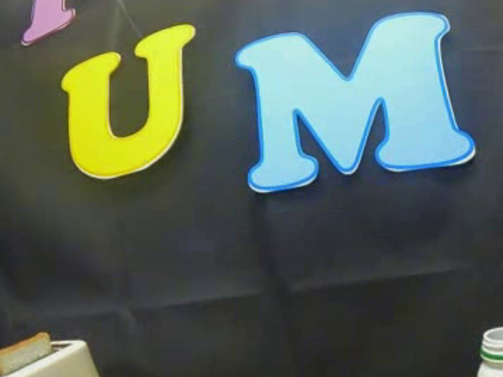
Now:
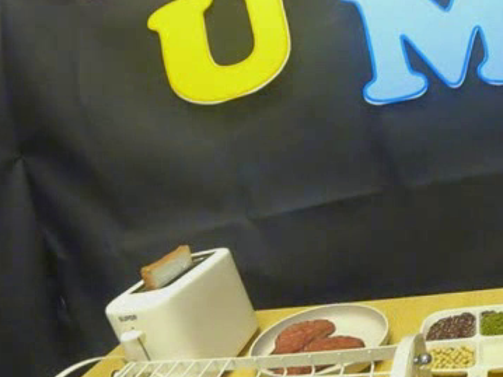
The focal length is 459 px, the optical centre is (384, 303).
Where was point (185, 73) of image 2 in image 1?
[84, 142]
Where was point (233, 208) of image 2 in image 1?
[115, 294]
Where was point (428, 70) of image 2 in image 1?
[319, 153]
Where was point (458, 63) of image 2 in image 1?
[354, 145]
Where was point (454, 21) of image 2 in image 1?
[355, 93]
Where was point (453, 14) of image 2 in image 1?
[355, 84]
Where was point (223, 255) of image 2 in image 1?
[79, 348]
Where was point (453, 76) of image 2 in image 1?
[347, 160]
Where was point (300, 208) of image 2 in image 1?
[176, 300]
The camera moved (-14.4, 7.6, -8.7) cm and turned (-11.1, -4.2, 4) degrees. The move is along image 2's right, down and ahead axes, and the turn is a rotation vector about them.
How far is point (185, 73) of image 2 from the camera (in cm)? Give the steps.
Match in image 1: (84, 142)
Lens distortion: too large to triangulate
Depth by eye ≈ 70.1 cm
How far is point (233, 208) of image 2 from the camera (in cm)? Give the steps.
Match in image 1: (115, 294)
Lens distortion: too large to triangulate
Depth by eye ≈ 81.4 cm
